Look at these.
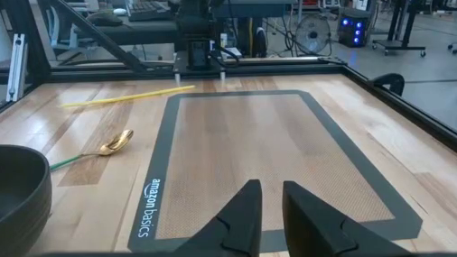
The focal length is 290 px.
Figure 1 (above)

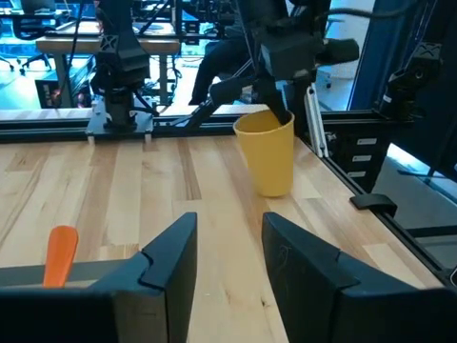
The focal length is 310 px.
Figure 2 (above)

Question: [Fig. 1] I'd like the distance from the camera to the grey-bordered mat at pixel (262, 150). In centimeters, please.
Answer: 41.3

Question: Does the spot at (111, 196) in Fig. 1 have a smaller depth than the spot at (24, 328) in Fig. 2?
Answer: no

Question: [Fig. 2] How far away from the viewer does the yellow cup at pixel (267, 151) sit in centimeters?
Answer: 40.9

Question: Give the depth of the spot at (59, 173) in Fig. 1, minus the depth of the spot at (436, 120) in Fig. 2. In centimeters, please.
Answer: -181.1

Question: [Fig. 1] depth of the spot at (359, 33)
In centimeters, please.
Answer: 450.6

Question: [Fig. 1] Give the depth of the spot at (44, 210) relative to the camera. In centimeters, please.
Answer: 23.7

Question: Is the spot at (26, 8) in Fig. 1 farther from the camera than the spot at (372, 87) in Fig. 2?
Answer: no

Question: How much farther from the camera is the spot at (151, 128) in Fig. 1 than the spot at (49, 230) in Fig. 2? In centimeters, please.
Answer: 11.7

